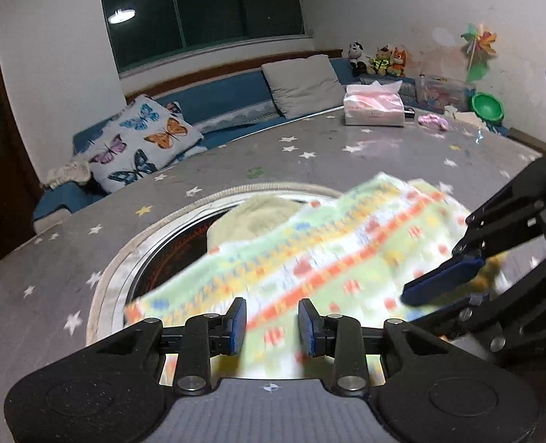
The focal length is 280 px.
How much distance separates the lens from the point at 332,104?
187.3 centimetres

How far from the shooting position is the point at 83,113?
1.363m

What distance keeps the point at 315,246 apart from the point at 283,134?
0.351 metres

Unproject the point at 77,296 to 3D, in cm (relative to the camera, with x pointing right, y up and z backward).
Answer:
(-20.8, -7.7, -23.0)

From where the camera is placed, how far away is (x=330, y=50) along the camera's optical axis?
91.51 inches

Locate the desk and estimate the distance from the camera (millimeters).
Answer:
(49, 274), 269 millimeters

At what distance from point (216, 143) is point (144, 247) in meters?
1.316

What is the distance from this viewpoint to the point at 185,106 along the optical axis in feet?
5.238

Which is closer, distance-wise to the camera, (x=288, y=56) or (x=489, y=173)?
(x=489, y=173)

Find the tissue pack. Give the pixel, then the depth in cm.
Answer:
[375, 106], 47.0 cm

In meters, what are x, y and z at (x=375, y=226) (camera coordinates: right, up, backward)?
(0.087, -0.003, -0.224)

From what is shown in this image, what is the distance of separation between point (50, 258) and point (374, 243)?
1.371 ft

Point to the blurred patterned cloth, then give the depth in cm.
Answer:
(307,259), 20.4 cm

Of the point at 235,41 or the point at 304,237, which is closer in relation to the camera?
the point at 304,237

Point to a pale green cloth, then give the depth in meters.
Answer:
(259,219), 0.283 meters

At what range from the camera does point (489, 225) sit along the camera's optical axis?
127 mm

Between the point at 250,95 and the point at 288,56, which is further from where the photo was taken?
the point at 288,56

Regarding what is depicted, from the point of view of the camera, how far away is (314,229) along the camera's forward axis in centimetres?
23.8

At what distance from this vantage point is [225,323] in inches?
4.30

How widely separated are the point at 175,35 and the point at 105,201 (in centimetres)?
237.1

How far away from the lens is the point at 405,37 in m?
1.649
